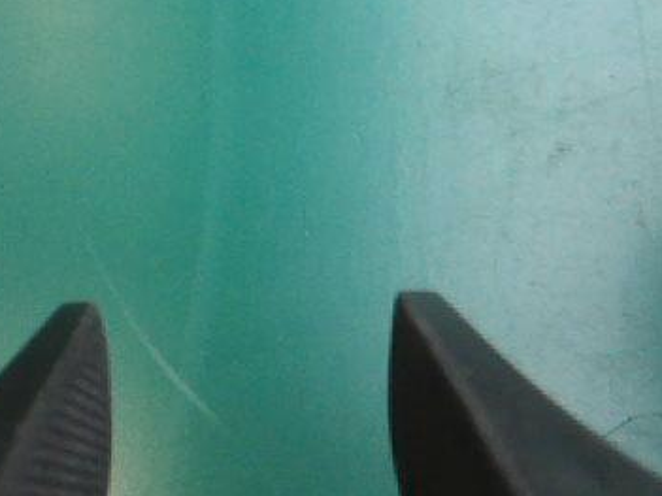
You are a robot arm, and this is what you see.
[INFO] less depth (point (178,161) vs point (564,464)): point (564,464)
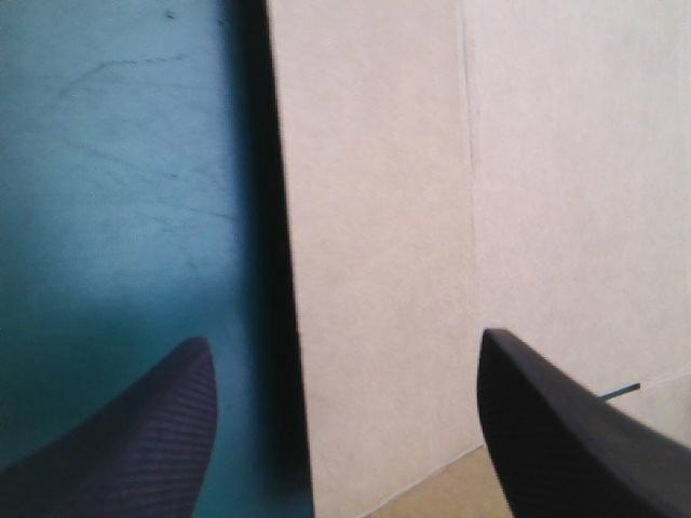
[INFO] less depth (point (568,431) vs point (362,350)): point (568,431)
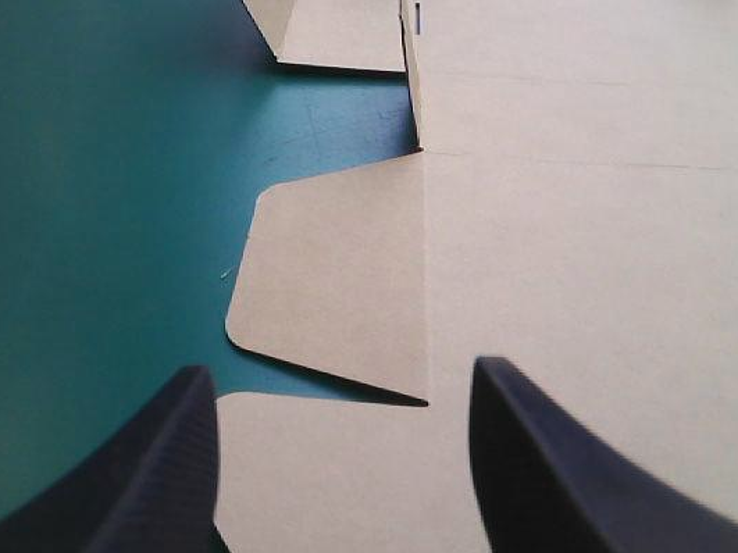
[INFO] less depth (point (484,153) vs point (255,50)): point (484,153)
